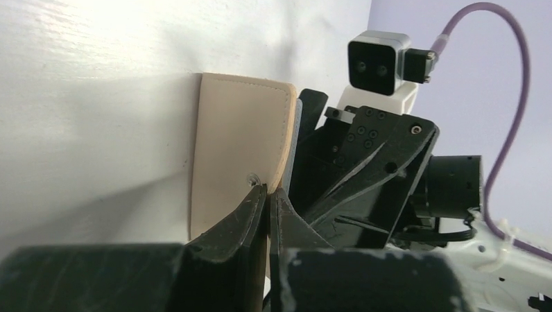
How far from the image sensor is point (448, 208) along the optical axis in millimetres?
253

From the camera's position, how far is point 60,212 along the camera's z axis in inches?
4.36

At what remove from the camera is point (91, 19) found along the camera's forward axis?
10.9cm

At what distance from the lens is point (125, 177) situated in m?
0.14

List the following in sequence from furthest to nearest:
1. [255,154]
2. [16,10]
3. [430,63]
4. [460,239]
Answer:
1. [460,239]
2. [430,63]
3. [255,154]
4. [16,10]

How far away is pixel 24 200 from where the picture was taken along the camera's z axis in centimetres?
9.9

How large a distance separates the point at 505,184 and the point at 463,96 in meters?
0.23

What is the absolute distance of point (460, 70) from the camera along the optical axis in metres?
0.68

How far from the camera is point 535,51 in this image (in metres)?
0.62

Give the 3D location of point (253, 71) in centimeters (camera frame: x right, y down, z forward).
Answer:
(-1.7, -6.5, 23.0)

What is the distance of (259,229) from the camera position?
0.10 m

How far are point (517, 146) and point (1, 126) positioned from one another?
2.767 feet

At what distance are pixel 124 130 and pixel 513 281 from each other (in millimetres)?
407

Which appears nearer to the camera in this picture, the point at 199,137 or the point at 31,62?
the point at 31,62

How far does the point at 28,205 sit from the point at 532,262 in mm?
413

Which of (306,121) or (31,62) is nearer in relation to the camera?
(31,62)

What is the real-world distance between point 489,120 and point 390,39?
0.60m

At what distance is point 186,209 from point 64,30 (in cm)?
11.0

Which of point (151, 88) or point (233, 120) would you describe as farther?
point (233, 120)

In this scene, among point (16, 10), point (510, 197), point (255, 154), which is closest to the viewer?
point (16, 10)

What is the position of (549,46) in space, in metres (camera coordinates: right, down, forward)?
(0.564, -0.227, 0.607)

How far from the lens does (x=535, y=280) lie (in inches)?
12.12

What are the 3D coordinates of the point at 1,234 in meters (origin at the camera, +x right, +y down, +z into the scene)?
(-0.086, 0.025, 0.095)
